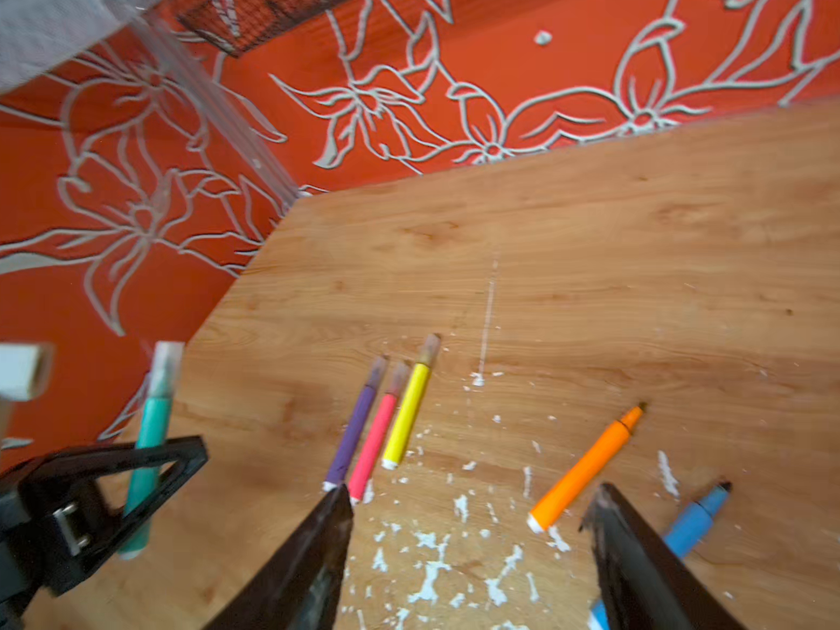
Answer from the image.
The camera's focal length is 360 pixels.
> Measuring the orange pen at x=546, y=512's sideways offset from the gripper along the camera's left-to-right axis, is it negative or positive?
Positive.
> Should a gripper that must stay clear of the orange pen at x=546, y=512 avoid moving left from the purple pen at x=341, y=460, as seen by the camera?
No.
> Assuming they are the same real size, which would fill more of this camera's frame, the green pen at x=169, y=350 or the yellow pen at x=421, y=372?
The green pen.
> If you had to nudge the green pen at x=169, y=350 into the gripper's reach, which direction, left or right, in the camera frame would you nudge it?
Right.
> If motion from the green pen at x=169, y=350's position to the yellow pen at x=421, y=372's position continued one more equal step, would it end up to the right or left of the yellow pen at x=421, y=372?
Right.
